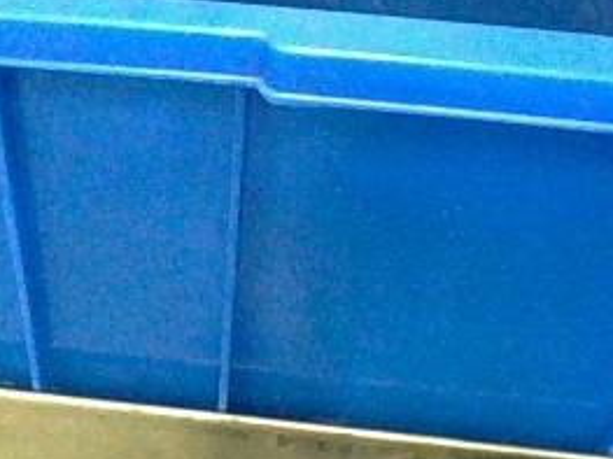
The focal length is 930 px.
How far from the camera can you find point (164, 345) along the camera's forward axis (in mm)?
308

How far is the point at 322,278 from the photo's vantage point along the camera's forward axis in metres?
0.283

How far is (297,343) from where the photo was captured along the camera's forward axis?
30.6 centimetres

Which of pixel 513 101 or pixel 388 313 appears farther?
pixel 388 313

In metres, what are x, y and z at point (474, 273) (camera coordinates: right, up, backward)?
(0.050, -0.014, -0.285)

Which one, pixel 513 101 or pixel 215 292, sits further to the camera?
pixel 215 292

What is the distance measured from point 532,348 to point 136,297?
12.7cm

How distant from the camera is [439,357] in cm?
30.7

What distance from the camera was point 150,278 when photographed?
286mm

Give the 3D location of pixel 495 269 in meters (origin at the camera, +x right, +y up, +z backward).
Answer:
(0.056, -0.012, -0.284)

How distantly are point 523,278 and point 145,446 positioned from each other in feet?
0.428

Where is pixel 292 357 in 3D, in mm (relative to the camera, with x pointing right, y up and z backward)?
(-5, -43, -311)

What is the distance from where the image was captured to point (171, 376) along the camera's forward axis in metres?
0.317

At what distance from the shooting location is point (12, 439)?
299 millimetres

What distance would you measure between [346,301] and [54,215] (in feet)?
0.304

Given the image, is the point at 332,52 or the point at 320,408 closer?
the point at 332,52

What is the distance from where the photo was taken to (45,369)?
12.43 inches

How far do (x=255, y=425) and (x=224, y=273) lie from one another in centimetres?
5.0

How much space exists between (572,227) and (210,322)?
0.371 feet

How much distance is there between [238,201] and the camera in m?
0.261

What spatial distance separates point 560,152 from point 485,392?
9.9 cm
